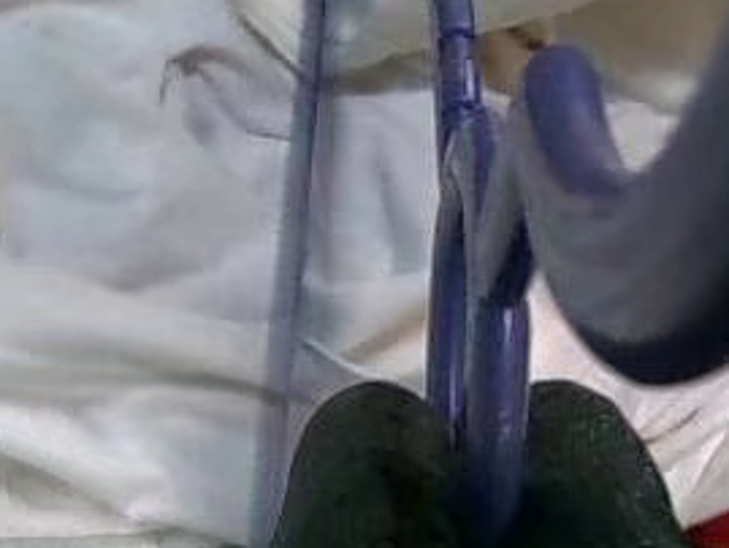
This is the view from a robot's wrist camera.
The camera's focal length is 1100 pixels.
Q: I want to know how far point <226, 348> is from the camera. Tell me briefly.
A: About 17.9 cm.
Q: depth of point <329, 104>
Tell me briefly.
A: Its depth is about 19.8 cm.
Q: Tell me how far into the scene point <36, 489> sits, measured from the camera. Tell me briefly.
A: Depth: 17.4 cm.
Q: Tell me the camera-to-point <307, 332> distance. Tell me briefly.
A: The depth is 18.4 cm.
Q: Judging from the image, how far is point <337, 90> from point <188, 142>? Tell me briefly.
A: Around 3.0 cm, point to point.
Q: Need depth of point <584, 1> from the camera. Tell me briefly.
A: Maybe 23.0 cm.
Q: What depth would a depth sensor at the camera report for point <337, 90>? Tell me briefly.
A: Somewhere near 20.0 cm.
